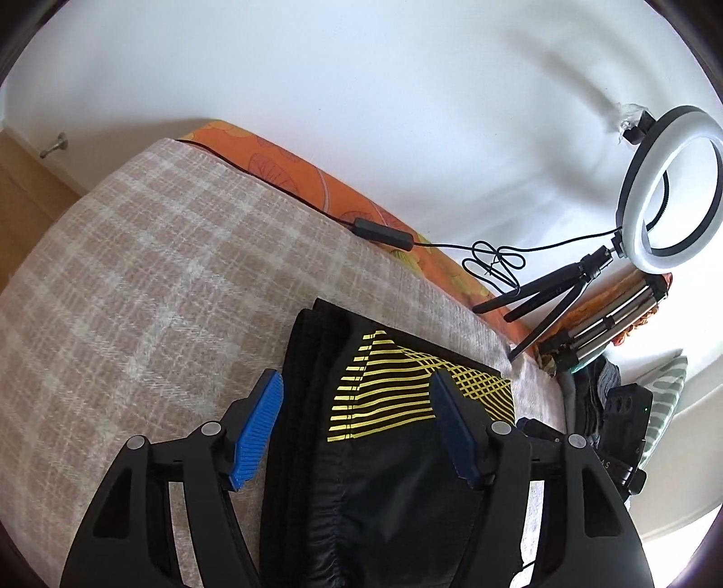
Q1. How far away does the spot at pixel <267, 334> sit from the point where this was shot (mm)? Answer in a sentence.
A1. Measured from the camera, the spot at pixel <267, 334> is 176 mm away.

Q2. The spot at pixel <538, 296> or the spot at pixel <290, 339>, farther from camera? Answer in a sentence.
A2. Given the spot at pixel <538, 296> and the spot at pixel <290, 339>, the farther one from the lens is the spot at pixel <538, 296>.

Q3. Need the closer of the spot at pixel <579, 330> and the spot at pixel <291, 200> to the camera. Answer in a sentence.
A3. Of the spot at pixel <579, 330> and the spot at pixel <291, 200>, the one in front from the camera's view is the spot at pixel <291, 200>.

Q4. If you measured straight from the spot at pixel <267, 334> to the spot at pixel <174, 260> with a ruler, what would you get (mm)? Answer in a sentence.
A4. A straight line from the spot at pixel <267, 334> to the spot at pixel <174, 260> would be 86 mm long.

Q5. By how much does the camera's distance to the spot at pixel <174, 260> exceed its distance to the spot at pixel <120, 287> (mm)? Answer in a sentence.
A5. Behind the spot at pixel <120, 287>, at a greater camera distance, sits the spot at pixel <174, 260>, by 32 mm.

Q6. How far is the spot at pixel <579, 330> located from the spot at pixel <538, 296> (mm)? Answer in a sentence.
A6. The segment joining the spot at pixel <579, 330> and the spot at pixel <538, 296> has a length of 157 mm.

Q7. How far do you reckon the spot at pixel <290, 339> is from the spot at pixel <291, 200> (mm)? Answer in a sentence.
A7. Going straight from the spot at pixel <290, 339> to the spot at pixel <291, 200> covers 148 mm.

